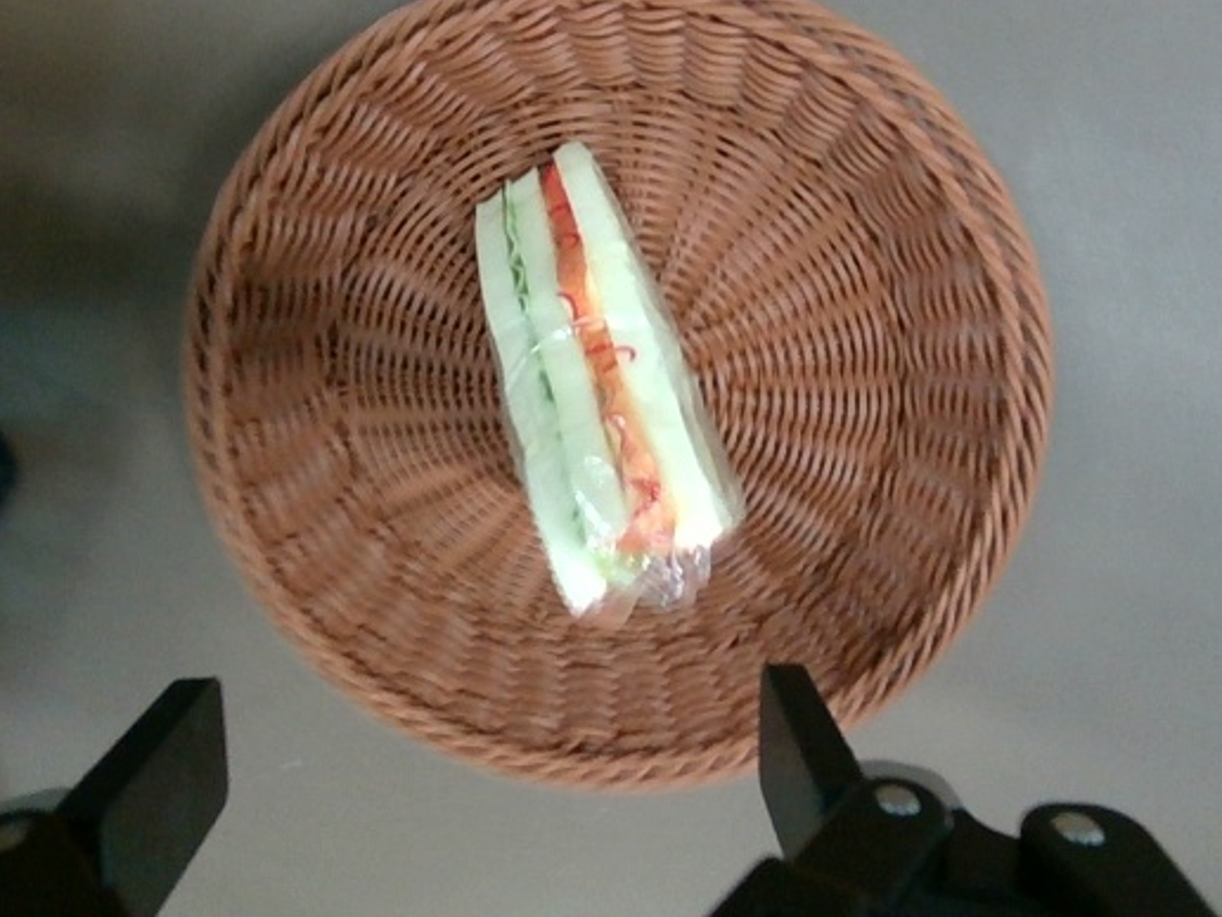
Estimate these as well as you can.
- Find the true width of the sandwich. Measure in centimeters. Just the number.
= 5.4
